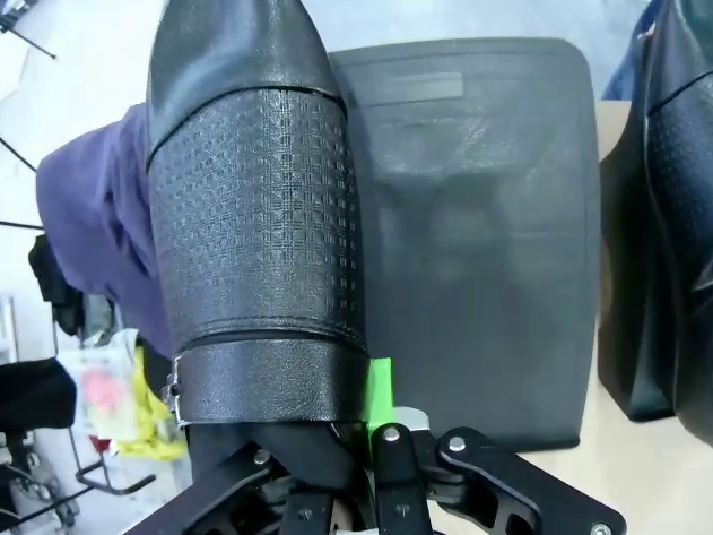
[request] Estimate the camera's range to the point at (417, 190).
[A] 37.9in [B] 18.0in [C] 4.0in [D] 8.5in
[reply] D
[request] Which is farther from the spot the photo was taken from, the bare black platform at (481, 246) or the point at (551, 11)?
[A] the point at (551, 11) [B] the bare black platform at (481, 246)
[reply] A
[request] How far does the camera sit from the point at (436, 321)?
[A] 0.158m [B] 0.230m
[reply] B
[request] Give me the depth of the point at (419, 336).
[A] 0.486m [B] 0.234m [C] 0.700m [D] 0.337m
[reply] B
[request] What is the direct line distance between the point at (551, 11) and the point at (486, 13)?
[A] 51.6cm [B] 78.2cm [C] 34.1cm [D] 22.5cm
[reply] D
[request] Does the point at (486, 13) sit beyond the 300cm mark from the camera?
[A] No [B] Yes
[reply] A
